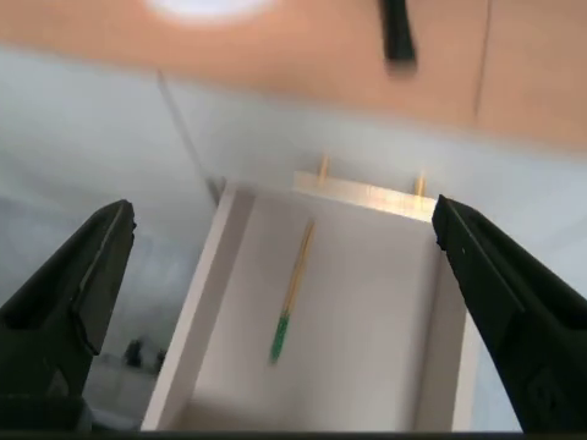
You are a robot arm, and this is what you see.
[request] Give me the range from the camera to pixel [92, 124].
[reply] 42.0 cm
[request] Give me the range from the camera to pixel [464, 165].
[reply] 33.6 cm
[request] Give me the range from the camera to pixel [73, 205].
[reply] 83.1 cm
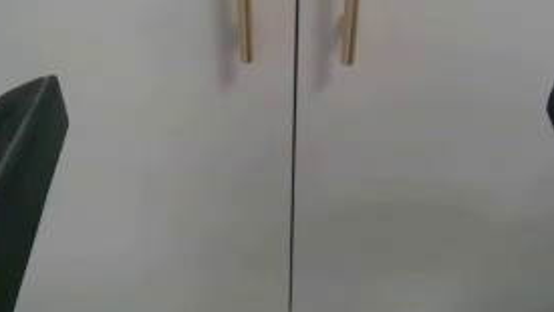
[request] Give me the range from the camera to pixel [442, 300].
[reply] 81.9 cm
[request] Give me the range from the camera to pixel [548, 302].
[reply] 82.8 cm
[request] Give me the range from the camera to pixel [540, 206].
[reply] 68.5 cm
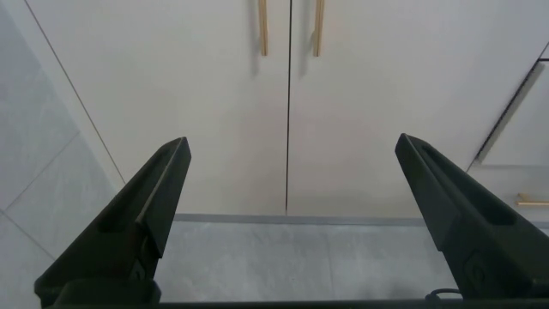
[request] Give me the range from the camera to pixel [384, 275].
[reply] 73.3 cm
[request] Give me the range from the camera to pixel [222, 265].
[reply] 76.6 cm
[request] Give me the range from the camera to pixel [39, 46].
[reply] 43.7 cm
